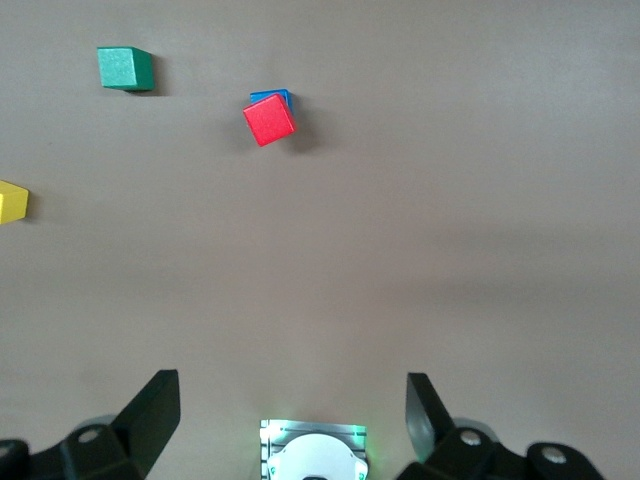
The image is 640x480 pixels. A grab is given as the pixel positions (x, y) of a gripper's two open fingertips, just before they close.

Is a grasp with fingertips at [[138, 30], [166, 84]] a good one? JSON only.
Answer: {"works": false, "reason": "slips"}

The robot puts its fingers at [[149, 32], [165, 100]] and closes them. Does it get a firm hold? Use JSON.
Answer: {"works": false, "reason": "slips"}

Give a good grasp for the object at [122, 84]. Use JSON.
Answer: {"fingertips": [[131, 42], [132, 97]]}

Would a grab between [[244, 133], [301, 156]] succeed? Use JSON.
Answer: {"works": false, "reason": "slips"}

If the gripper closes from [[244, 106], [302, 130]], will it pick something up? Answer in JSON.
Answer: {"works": true}

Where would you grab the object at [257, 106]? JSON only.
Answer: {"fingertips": [[247, 131], [298, 108]]}

